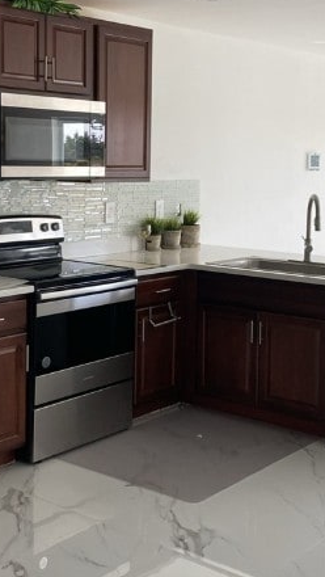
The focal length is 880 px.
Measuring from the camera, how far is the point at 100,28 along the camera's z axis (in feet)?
15.2

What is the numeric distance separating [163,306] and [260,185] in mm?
2257

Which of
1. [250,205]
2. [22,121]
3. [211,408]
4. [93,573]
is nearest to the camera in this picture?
[93,573]

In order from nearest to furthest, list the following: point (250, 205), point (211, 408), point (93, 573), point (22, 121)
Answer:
point (93, 573) → point (22, 121) → point (211, 408) → point (250, 205)

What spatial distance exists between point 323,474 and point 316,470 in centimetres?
5

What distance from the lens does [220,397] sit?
496 cm

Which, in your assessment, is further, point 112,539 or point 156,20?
point 156,20

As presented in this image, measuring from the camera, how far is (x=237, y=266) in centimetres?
500

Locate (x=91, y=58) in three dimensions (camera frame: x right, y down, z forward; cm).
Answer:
(-38, -121, 462)

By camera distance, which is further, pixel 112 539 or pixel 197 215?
pixel 197 215

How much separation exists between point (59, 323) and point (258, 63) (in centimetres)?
332

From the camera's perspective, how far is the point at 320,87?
24.2 ft

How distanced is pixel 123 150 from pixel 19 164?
89 cm

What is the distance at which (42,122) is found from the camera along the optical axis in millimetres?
4328

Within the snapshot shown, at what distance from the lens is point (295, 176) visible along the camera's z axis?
23.5ft

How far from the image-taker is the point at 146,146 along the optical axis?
201 inches

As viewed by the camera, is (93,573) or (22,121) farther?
(22,121)

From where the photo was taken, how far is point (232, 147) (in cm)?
641

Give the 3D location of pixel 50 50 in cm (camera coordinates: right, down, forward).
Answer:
(-56, -118, 436)

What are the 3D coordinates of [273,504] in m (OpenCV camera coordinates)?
(0.46, 0.90, 3.73)

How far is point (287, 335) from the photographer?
4.61m

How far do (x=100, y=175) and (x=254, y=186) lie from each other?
2257mm

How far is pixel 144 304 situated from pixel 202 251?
1006 mm
